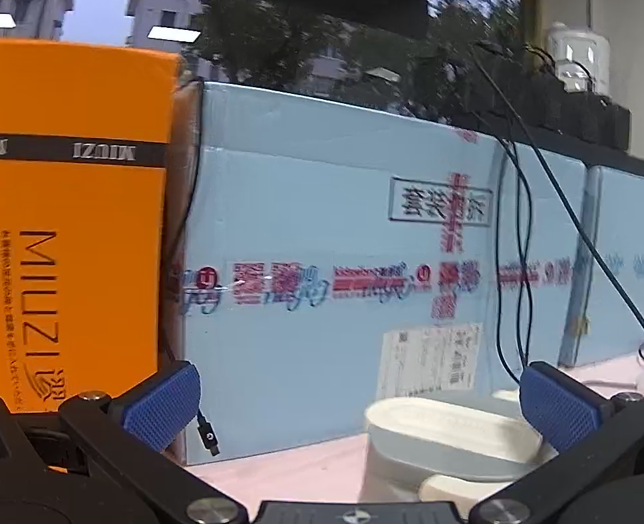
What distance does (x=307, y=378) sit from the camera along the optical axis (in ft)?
1.344

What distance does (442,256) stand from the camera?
0.468 meters

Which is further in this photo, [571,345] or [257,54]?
[257,54]

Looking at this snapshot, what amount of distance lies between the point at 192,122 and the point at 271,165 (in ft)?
0.224

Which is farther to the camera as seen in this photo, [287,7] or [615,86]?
[287,7]

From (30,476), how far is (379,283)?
0.383m

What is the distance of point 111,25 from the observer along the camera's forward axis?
3.156 meters

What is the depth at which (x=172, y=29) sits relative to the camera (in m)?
3.347

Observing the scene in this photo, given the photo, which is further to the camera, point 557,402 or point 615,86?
point 615,86

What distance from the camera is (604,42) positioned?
1.956 meters

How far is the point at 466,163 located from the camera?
0.464 m

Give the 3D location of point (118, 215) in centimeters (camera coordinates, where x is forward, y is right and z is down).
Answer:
(28.8, -12.6, -2.8)

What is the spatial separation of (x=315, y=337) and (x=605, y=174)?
1.566 feet

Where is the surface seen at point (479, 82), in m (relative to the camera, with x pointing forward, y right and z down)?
(0.522, 0.177, -0.204)

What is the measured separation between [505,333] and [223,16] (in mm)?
3614

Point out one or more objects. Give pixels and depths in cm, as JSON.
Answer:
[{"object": "orange box", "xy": [18, 245], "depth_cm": 26.1}]

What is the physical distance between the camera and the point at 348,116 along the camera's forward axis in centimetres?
38.9

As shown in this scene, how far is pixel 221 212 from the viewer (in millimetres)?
348
